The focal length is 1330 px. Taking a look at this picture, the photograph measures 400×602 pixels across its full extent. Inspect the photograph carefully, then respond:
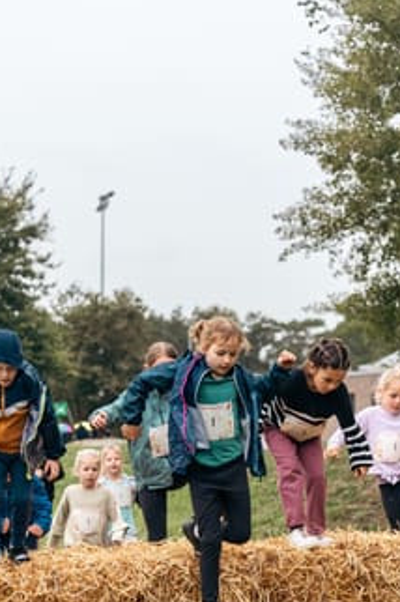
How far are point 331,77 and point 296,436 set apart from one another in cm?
1376

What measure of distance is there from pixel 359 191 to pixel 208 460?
1412 cm

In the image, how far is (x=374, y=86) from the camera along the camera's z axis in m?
20.3

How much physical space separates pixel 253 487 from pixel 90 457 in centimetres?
1446

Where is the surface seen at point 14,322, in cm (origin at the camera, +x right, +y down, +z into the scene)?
(-685, 79, 4905)

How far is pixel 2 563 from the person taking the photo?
7283mm

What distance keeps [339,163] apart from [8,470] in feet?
44.8

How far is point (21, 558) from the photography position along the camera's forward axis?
7.47 metres

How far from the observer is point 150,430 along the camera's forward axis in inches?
331

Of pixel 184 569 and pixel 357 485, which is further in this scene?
pixel 357 485

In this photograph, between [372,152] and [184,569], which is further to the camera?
[372,152]

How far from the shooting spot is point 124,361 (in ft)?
193

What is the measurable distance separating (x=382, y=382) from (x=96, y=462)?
217 centimetres

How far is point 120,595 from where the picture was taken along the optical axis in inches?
284

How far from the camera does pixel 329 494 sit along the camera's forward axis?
2098cm

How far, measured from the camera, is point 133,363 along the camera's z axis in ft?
194

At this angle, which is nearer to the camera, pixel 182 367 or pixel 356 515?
pixel 182 367

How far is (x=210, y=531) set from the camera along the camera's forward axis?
7270 millimetres

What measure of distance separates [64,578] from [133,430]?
105cm

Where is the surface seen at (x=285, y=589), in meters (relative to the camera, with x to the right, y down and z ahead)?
(0.49, 1.66, 7.56)

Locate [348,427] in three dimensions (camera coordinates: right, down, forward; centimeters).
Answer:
(95, 80, 849)
